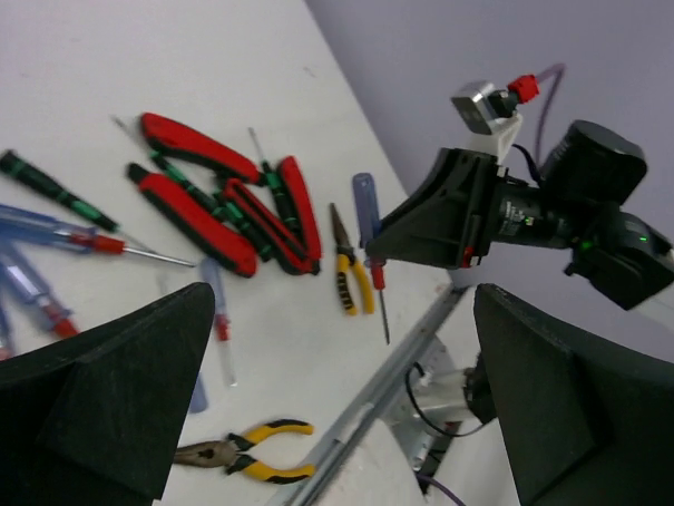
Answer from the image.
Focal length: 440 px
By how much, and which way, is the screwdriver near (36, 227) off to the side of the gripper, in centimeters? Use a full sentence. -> In the left-right direction, the screwdriver near (36, 227) is displaced from the claw by 24.0 centimeters left.
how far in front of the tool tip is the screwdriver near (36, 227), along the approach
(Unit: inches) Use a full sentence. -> Counting only the direction the gripper points, the screwdriver near (36, 227) is ahead of the jaw tips by 5.3 inches.
